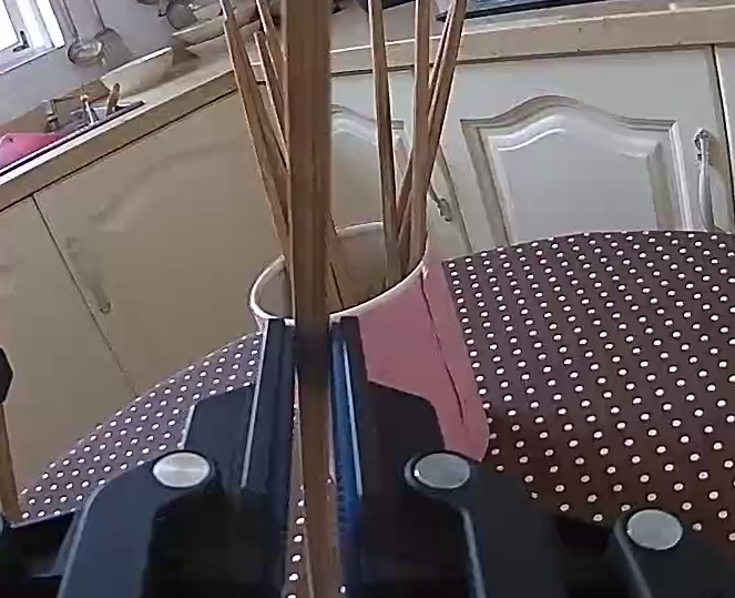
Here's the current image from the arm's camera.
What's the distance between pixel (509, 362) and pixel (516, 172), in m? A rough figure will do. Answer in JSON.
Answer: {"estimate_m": 0.50}
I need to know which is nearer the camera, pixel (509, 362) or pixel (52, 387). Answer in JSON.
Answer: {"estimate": "pixel (509, 362)"}
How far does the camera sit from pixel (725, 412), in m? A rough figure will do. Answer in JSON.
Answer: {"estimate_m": 0.28}
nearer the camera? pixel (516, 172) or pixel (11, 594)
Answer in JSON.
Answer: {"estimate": "pixel (11, 594)"}
